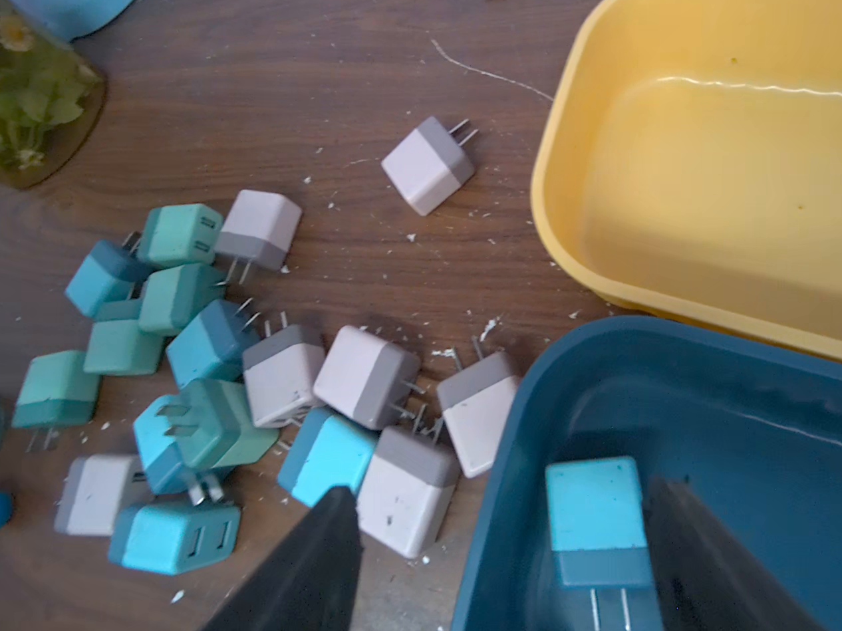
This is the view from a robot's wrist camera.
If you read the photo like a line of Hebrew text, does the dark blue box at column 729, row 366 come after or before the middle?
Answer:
Before
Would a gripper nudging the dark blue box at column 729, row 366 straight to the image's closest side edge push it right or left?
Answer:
Right
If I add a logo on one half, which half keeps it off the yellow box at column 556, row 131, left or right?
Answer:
Left
